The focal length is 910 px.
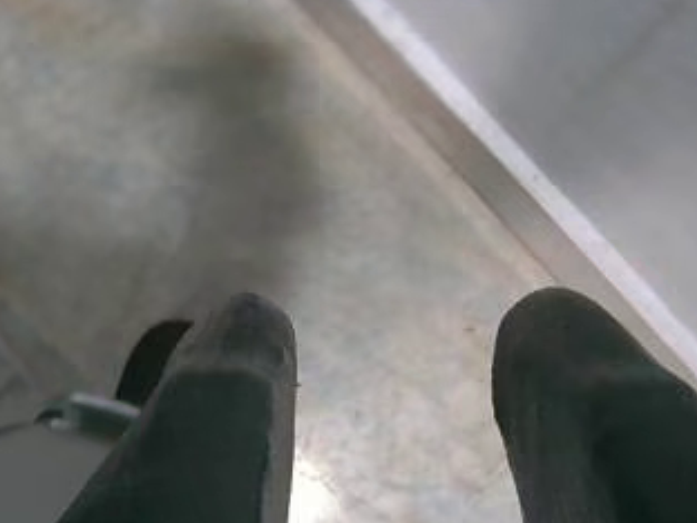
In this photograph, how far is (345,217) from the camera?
2.137 feet

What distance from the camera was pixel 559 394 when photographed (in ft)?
0.257

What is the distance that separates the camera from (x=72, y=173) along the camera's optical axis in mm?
635

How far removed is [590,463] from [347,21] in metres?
0.561

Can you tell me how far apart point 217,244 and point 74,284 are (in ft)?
0.338

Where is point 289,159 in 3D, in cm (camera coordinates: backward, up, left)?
(-65.0, 7.2, 4.3)

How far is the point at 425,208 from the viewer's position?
2.156 ft

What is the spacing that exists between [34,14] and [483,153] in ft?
1.083

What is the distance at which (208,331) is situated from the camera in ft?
0.280

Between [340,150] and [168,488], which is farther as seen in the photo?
[340,150]

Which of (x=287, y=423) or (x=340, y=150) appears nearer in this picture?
(x=287, y=423)

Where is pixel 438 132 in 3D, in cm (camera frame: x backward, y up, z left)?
(-62.4, 8.7, -6.0)

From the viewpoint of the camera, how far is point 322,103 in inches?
25.80

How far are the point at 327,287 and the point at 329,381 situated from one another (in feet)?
0.218

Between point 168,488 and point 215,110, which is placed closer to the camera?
point 168,488

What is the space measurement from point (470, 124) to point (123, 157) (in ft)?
0.798

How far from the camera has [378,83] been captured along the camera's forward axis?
642 millimetres

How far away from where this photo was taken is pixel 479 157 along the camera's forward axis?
0.599 meters

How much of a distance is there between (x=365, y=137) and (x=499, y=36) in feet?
0.639

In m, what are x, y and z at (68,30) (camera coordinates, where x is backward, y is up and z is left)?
(-0.642, 0.164, 0.199)

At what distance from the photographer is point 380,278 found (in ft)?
2.137
